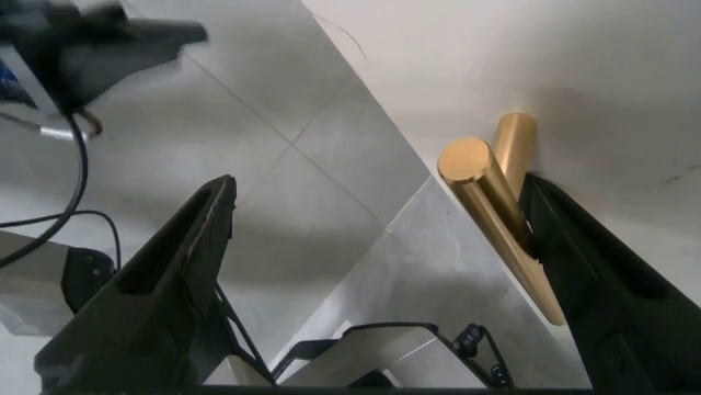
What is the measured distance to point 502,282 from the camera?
746 millimetres

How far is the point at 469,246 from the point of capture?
823mm

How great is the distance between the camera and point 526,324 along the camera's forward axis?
2.257ft

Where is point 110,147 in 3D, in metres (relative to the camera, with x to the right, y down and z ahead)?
(-0.415, -0.083, 0.613)

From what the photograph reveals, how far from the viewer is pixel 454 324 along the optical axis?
776mm

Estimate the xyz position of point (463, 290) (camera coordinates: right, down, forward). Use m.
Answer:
(0.248, 0.208, 0.791)

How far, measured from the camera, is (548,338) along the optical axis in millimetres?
659

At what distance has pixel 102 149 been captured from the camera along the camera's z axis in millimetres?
613

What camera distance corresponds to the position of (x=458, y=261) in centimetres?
82.4

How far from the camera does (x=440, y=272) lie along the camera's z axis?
842mm

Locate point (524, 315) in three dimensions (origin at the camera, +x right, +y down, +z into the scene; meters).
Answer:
(0.334, 0.231, 0.693)

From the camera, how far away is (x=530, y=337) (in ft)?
2.21
